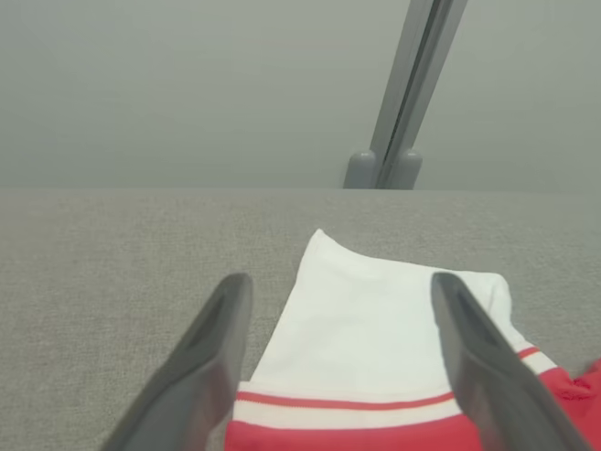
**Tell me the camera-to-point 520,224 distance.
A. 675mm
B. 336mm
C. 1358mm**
B

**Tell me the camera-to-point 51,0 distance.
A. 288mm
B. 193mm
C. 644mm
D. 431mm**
D

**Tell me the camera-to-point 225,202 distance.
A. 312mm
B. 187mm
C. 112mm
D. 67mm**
A

